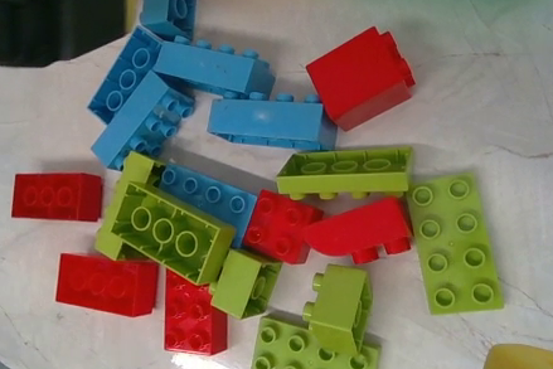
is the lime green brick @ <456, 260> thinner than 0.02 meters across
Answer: no
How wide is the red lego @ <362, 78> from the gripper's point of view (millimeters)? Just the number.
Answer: 42
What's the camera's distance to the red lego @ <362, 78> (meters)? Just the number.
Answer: 0.238
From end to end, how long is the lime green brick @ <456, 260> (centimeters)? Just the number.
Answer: 6.3
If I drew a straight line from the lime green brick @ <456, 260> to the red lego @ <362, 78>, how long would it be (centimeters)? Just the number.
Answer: 9.6
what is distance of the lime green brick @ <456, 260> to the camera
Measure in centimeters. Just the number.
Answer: 22.9
